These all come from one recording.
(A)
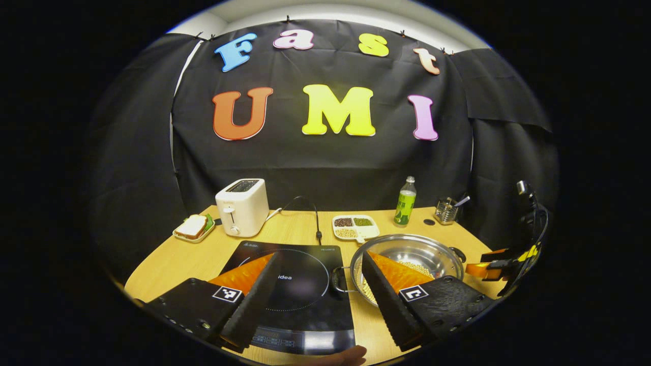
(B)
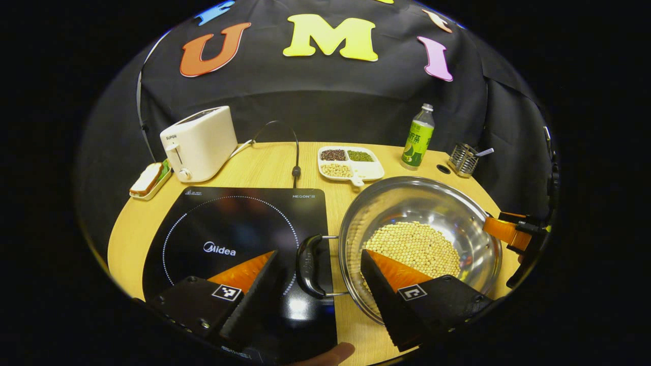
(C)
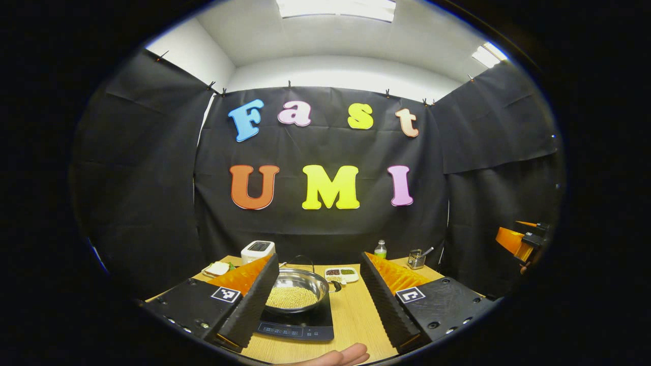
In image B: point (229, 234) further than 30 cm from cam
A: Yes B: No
B
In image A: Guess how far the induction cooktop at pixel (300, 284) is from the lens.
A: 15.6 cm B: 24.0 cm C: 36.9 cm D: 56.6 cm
B
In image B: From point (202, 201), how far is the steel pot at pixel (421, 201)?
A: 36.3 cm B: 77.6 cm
A
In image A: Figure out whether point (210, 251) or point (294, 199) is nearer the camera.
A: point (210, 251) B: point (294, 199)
A
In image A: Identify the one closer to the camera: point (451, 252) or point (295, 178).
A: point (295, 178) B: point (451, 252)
B
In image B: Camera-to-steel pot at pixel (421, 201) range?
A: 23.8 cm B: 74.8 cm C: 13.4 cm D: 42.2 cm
A
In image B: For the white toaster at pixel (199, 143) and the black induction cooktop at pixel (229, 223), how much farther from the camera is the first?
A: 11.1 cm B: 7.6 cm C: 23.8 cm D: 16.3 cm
B
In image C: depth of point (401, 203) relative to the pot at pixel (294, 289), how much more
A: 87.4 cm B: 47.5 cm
B
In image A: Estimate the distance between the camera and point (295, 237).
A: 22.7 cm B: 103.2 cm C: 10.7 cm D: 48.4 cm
D
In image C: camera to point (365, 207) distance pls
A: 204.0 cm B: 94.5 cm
B
